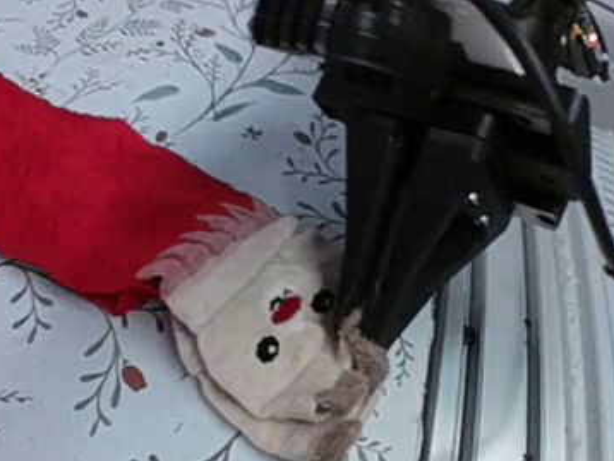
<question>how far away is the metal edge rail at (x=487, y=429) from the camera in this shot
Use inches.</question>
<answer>8.0in.</answer>
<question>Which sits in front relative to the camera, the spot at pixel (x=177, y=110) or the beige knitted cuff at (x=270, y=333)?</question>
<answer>The beige knitted cuff at (x=270, y=333).</answer>
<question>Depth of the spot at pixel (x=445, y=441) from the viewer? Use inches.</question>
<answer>7.8in.</answer>
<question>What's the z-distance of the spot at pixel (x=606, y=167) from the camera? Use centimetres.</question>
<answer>35.0cm.</answer>
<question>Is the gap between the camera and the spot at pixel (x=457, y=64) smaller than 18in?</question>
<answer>Yes.</answer>
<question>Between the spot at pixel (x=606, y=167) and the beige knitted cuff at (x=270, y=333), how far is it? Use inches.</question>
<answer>10.7in.</answer>
